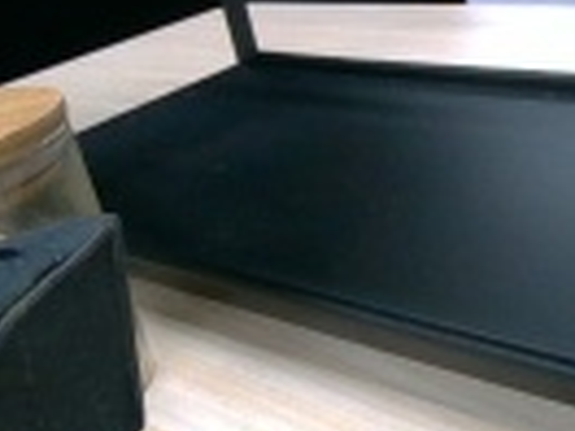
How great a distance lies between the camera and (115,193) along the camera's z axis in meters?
0.49

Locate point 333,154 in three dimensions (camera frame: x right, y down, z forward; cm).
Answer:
(2.5, -3.0, 47.7)

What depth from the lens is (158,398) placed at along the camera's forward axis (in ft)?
1.10

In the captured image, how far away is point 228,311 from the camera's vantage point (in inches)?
15.04

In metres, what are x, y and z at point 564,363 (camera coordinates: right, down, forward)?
(0.081, 0.044, 0.269)

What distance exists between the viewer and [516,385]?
0.29m

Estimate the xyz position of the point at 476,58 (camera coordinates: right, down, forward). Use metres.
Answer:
(0.128, -0.105, 0.624)

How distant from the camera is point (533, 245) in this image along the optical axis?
0.34 meters

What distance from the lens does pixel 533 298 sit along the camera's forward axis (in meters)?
0.31

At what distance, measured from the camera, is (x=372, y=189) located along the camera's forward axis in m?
0.42

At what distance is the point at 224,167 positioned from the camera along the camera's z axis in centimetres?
49.4

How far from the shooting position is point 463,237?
35.7 cm
